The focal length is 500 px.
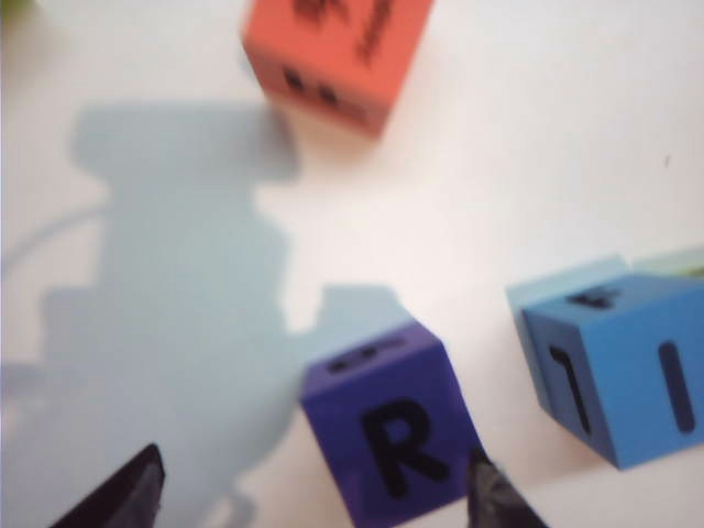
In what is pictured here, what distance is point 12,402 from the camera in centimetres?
20.6

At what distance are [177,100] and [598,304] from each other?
18.0 centimetres

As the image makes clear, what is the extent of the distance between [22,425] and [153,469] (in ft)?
0.520

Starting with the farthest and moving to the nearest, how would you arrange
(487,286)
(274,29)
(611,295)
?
1. (487,286)
2. (611,295)
3. (274,29)

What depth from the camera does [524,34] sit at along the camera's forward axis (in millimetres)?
205

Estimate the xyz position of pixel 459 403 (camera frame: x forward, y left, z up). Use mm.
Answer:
(163, -32, -45)

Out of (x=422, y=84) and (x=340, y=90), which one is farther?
(x=422, y=84)

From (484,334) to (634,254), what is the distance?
2.86 inches

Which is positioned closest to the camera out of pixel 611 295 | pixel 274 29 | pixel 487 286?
pixel 274 29

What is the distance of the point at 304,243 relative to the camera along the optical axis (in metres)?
0.207

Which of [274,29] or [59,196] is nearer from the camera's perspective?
[274,29]

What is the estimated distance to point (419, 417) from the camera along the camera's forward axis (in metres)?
0.163

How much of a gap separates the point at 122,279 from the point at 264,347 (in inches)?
2.51

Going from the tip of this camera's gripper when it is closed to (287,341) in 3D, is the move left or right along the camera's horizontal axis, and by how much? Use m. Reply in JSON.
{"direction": "left", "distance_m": 0.022}

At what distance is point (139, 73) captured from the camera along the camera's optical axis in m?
0.198

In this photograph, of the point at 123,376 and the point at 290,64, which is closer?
the point at 290,64

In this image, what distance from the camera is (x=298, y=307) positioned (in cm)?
20.9

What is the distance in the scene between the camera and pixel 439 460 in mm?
164

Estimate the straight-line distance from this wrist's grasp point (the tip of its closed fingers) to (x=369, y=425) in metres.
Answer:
0.070

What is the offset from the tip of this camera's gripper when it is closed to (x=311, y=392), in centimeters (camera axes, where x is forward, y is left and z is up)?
(6.9, 0.7, -0.4)

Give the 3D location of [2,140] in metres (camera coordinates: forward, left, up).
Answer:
(0.198, 0.142, 0.049)

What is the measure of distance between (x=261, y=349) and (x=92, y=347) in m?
0.068

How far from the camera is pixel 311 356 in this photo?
0.692 feet

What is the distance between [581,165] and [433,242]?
0.229 feet

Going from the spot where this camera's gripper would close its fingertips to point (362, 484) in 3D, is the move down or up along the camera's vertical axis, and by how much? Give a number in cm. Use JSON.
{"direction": "down", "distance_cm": 3.4}

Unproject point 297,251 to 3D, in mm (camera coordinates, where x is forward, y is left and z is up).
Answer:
(207, 27, 6)

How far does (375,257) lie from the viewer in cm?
20.9
